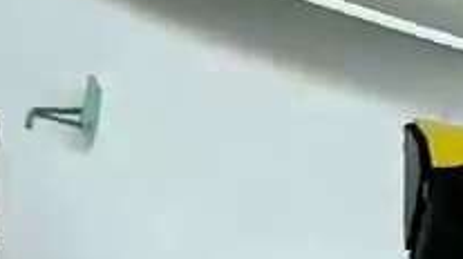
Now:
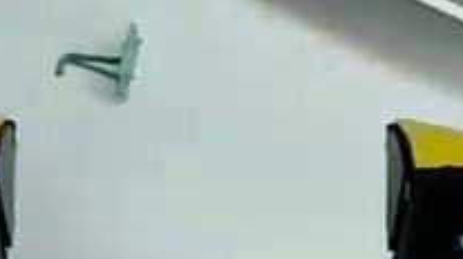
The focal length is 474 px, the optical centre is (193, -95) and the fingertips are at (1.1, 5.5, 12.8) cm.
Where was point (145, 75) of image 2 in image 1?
[109, 123]
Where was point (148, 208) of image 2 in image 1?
[124, 243]
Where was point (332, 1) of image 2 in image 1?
[282, 31]
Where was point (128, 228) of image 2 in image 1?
out of view
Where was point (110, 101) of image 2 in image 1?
[78, 149]
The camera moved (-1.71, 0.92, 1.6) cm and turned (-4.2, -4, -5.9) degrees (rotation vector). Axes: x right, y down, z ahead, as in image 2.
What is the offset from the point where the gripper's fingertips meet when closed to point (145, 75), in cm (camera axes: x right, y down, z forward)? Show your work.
In image 1: (109, 123)
Lens distortion: too large to triangulate
Estimated depth ≈ 25.7 cm
Right of the camera ≈ -2.8 cm
Down from the camera ≈ 9.7 cm
Offset = (right, down, depth) - fingertips = (-2.8, 9.7, 25.7) - (1.1, 5.5, 12.8) = (-3.9, 4.2, 12.9) cm
Between the fingers? no
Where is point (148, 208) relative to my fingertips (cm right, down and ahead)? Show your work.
In image 1: (124, 243)
Lens distortion: too large to triangulate
Estimated depth ≈ 18.9 cm
Right of the camera ≈ -2.1 cm
Down from the camera ≈ 14.3 cm
Offset = (right, down, depth) - fingertips = (-2.1, 14.3, 18.9) - (1.1, 5.5, 12.8) = (-3.2, 8.8, 6.1) cm
Between the fingers? no
